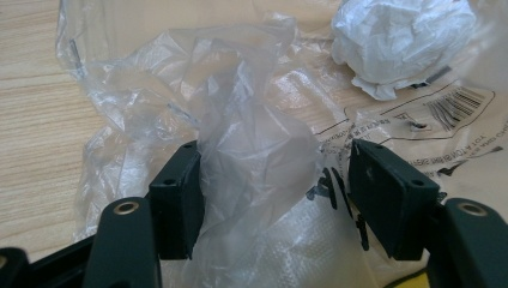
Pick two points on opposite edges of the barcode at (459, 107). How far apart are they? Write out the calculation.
True size ≈ 1.4 cm
Opposite edges: (448, 93), (467, 118)
Size in the image = √((467 − 448)² + (118 − 93)²) = 31 px
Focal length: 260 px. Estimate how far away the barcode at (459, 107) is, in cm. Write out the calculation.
Distance from the camera = focal length × true size / size in the image = 260 × 1.4 / 31 = 11.7 cm
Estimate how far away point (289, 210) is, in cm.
8.7
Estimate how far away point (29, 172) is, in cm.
11.2
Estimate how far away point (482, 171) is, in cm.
9.7
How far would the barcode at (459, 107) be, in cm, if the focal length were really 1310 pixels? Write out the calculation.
Distance from the camera = focal length × true size / size in the image = 1310 × 1.4 / 31 = 59.2 cm
